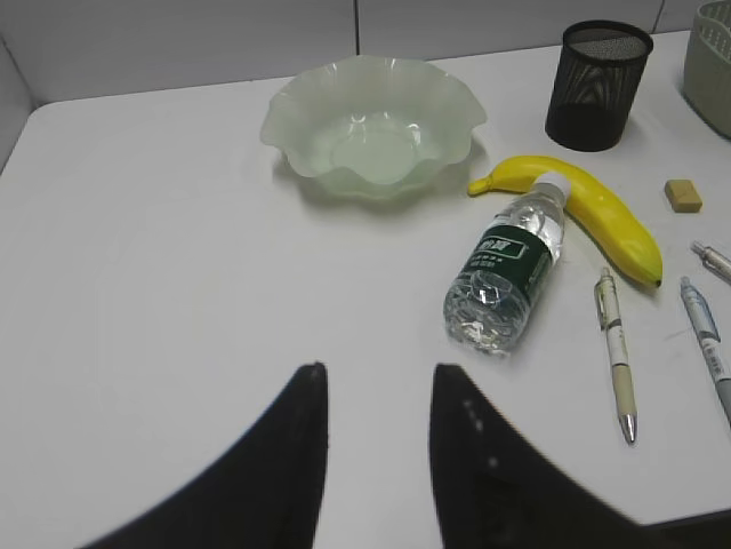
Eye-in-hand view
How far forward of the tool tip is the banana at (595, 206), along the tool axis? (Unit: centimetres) 35.6cm
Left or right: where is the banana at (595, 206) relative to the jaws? Right
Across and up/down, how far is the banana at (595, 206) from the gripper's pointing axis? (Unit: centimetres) Right by 18.7cm, down by 6.1cm
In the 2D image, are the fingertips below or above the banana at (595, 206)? Below
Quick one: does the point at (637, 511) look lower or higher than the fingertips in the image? Lower
